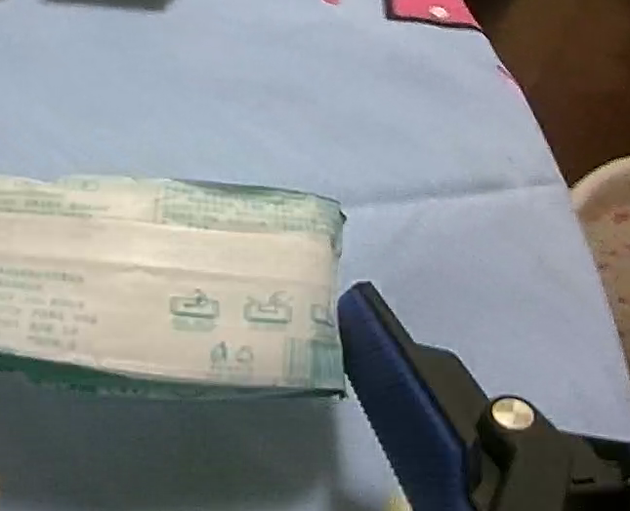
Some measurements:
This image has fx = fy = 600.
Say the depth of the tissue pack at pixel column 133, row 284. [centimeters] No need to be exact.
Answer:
11
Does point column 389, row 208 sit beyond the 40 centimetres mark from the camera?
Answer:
no
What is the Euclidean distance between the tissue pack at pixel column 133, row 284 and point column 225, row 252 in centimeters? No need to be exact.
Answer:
2
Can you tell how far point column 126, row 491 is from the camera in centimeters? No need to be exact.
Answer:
12
